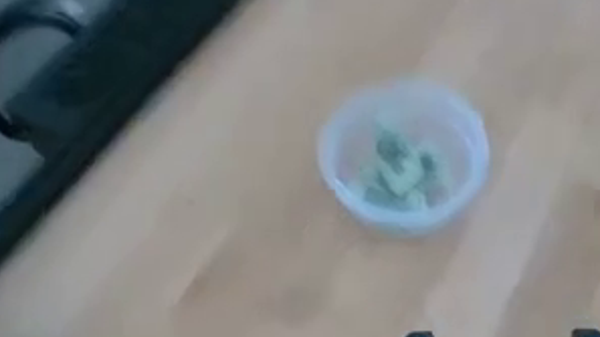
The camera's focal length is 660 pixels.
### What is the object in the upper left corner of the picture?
It is a dark, straight-edged object with a grey area and black curved parts, possibly a stovetop.

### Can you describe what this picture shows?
A blurry view of a light wooden surface with a small translucent container holding some pale and dark green pieces, next to a black-edged object.

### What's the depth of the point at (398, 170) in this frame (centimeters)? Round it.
About 44 cm.

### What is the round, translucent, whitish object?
A small plastic container

